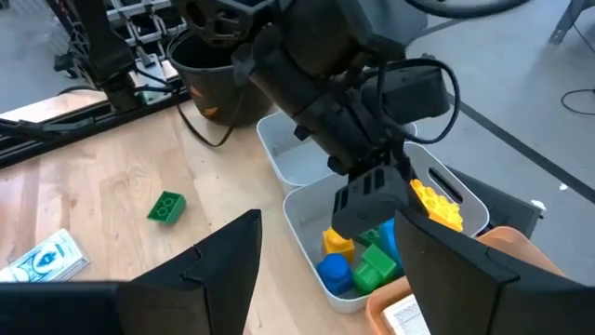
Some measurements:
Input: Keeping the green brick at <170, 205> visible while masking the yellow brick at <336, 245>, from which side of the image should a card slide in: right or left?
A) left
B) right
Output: B) right
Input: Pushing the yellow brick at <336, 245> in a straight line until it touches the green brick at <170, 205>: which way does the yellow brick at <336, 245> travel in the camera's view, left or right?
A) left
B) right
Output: A) left
